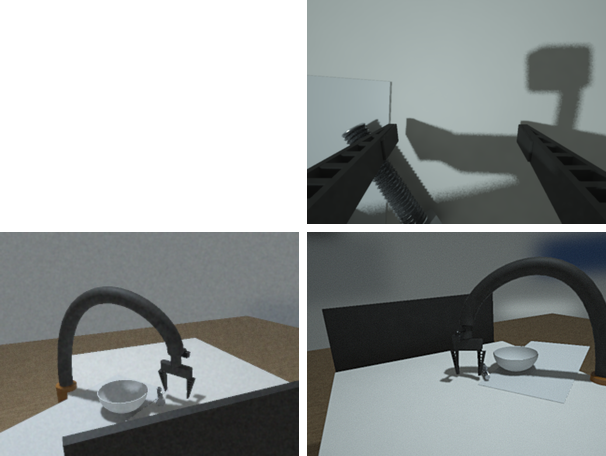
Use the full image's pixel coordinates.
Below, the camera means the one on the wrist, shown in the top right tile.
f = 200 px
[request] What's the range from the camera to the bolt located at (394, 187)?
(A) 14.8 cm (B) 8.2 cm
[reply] (A)
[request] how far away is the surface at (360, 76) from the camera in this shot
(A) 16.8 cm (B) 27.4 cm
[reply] (A)
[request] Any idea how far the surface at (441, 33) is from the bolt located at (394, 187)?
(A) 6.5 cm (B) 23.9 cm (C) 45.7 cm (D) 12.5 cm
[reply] (D)
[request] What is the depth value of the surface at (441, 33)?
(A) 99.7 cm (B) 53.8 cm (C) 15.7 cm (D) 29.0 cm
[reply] (C)
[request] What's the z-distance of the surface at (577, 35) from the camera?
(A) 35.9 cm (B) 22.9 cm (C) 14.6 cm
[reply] (C)
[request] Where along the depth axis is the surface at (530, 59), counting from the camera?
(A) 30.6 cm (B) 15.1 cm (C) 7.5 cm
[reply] (B)
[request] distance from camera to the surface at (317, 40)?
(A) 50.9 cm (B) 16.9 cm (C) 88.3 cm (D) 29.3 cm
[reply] (B)
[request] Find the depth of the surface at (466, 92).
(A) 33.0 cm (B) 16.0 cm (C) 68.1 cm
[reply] (B)
